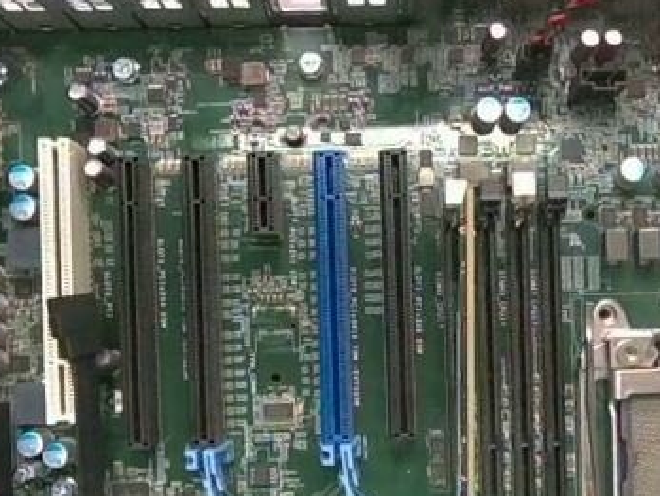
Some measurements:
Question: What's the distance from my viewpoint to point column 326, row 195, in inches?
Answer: The depth is 9.2 inches.

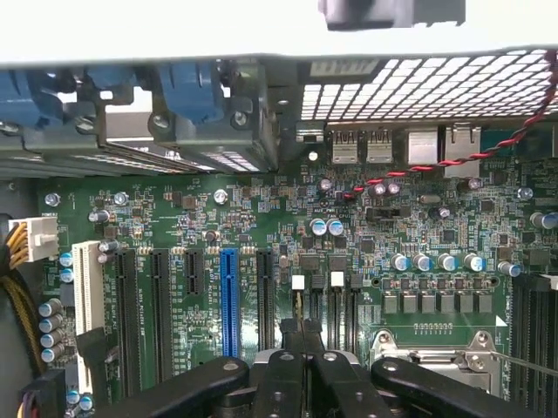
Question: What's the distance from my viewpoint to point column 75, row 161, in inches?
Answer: The depth is 4.6 inches.

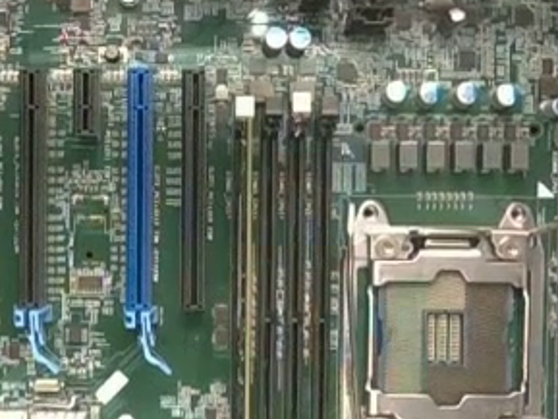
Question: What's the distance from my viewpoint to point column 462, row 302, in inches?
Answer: The depth is 11.7 inches.

